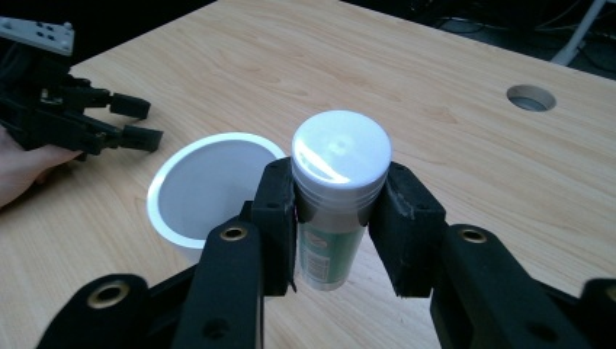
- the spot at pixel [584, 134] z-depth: 31.9 cm.
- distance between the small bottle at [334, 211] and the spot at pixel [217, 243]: 3.2 cm.
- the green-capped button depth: Not in this picture.
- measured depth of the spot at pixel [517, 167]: 29.7 cm.
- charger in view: False.
